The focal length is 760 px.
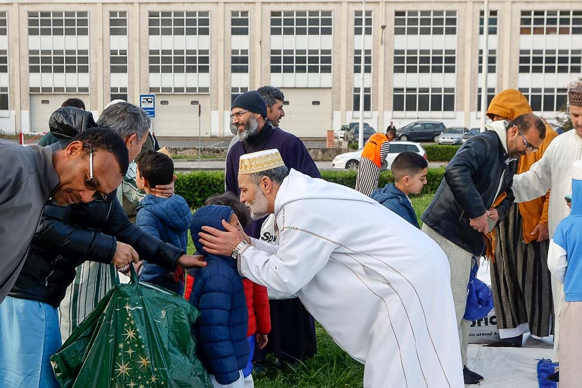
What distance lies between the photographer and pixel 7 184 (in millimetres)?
2537

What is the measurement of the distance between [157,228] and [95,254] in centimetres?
122

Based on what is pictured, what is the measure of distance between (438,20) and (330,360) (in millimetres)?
46257

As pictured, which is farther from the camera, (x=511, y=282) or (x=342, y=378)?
(x=511, y=282)

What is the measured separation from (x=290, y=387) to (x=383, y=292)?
2.01 m

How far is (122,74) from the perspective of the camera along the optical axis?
49343 mm

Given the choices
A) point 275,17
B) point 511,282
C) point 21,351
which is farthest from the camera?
point 275,17

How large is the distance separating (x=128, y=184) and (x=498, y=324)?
352 centimetres

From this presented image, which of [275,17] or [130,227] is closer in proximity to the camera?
[130,227]

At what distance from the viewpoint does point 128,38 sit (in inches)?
1931

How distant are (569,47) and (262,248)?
49.8 meters

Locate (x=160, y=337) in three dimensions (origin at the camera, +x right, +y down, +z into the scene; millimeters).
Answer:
(-602, 659, 3458)

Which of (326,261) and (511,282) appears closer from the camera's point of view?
(326,261)

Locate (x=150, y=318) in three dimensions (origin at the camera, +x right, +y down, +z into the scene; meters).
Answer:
(-0.65, 0.58, 3.46)

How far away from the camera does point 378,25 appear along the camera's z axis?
4913 centimetres

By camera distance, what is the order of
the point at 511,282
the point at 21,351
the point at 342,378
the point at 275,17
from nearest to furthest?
the point at 21,351 → the point at 342,378 → the point at 511,282 → the point at 275,17

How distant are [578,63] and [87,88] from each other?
1251 inches

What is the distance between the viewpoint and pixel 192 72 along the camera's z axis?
49.6 metres

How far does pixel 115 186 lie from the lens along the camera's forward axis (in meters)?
2.87

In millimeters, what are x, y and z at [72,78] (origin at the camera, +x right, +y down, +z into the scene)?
(-14301, -7557, 49383)

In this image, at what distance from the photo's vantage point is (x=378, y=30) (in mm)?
49126

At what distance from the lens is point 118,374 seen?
3382 mm

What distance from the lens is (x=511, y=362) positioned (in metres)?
6.24
